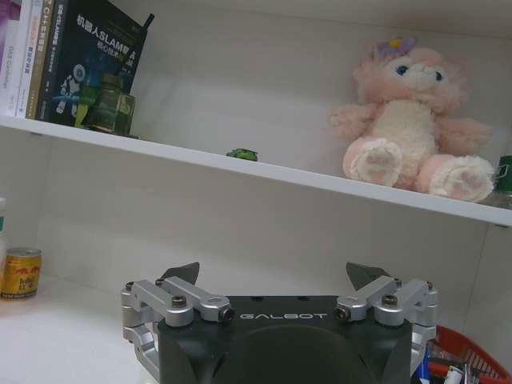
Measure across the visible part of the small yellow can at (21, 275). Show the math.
True size ~ 9.8 cm
Edge pixels: (18, 297), (25, 247)
Apparent size = sqrt((25 - 18)**2 + (297 - 247)**2) = 50 px
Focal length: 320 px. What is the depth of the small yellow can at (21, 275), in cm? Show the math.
Depth = focal length * true size / apparent size = 320 * 9.8 / 50 = 62.7 cm
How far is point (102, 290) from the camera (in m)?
0.731
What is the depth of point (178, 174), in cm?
69.6
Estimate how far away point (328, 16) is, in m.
0.621
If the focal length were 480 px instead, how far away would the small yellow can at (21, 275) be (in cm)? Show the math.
Depth = focal length * true size / apparent size = 480 * 9.8 / 50 = 94.1 cm
